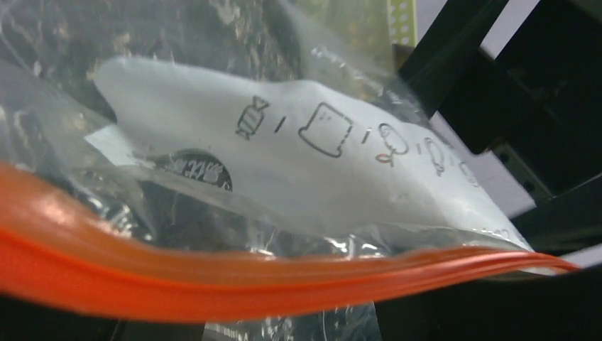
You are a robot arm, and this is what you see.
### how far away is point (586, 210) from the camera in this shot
Somewhere near 10.8 centimetres.

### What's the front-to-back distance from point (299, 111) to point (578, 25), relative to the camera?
by 3.6 centimetres

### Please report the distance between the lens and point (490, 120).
The depth is 16.3 centimetres.

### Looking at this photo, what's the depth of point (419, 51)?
15.2 centimetres.

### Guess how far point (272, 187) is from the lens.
9.4 centimetres or so.

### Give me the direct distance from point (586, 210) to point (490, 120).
6.9 centimetres

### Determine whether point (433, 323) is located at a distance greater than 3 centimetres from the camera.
Yes

